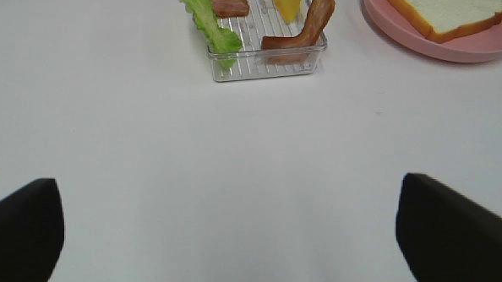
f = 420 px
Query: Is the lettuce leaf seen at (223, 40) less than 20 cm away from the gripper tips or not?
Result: No.
